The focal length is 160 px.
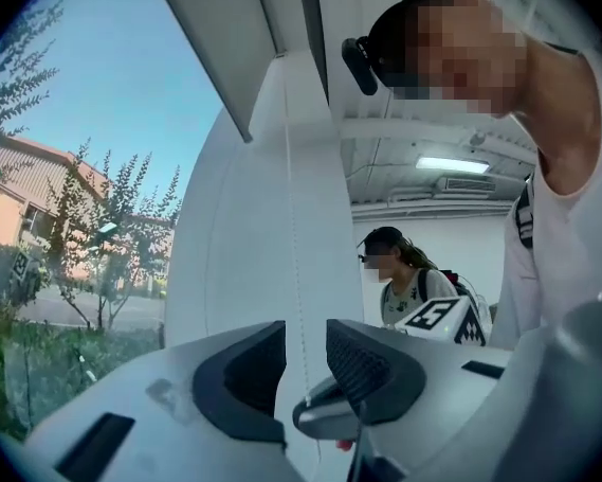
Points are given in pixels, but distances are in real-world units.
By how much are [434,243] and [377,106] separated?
241.4 cm

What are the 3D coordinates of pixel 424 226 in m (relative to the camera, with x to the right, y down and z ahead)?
(2.251, -0.279, 2.471)

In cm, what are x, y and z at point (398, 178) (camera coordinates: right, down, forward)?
(147.2, -95.5, 211.5)

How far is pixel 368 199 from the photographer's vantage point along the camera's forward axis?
2.700 meters

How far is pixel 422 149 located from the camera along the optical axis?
5.086 ft

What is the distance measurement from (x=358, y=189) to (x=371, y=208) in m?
0.380

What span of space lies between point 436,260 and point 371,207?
1.500 metres

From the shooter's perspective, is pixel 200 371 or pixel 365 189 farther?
pixel 365 189

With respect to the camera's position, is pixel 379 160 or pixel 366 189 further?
pixel 366 189

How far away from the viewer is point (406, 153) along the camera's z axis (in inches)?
64.93

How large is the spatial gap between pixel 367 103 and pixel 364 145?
52.5 centimetres

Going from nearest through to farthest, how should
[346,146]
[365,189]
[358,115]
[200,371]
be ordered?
1. [200,371]
2. [358,115]
3. [346,146]
4. [365,189]

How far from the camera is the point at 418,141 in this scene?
57.02 inches

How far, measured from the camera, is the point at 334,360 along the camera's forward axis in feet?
0.274

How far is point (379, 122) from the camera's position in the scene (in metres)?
1.272

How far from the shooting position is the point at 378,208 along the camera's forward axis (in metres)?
2.316

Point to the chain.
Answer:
(293, 238)

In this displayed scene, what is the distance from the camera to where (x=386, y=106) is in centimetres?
113.3
